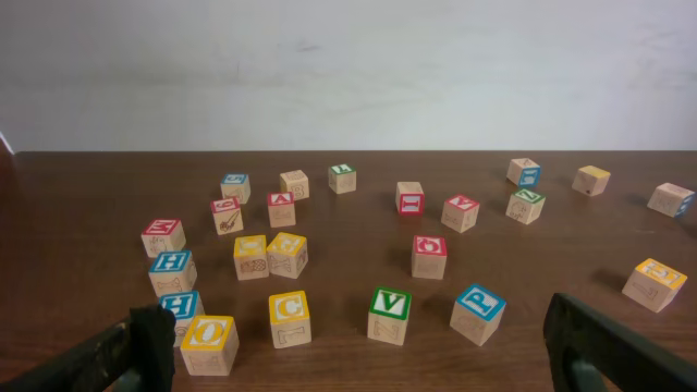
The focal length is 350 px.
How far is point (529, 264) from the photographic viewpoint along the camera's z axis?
1.229 feet

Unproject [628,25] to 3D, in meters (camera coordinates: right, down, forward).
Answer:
(0.428, -0.262, 0.536)

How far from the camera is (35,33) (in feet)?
1.711

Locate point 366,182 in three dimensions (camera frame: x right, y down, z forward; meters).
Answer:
(0.025, -0.021, 0.529)

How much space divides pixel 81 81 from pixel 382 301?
1.947 ft

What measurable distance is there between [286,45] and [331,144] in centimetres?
17.5

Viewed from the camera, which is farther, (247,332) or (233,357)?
(247,332)

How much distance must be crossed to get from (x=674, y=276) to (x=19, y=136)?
3.030 feet

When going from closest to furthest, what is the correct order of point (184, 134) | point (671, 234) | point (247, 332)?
1. point (247, 332)
2. point (671, 234)
3. point (184, 134)

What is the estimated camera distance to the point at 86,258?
374 mm

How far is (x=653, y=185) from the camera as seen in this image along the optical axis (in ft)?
1.734

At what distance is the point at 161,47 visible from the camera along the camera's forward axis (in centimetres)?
53.4

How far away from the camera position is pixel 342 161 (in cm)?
58.9

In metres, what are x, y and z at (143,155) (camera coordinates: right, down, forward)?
(-0.357, -0.072, 0.609)

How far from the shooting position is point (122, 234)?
41.1 centimetres

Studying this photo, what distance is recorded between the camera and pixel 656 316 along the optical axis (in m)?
0.315

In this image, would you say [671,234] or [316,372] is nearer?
[316,372]

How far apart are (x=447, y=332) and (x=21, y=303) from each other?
0.383 meters

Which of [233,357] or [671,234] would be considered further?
[671,234]

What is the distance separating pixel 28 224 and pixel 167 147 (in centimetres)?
23.7

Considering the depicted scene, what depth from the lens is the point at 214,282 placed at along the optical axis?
34.5cm

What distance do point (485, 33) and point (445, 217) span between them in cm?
30.9

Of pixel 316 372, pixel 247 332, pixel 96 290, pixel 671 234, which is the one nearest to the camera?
pixel 316 372
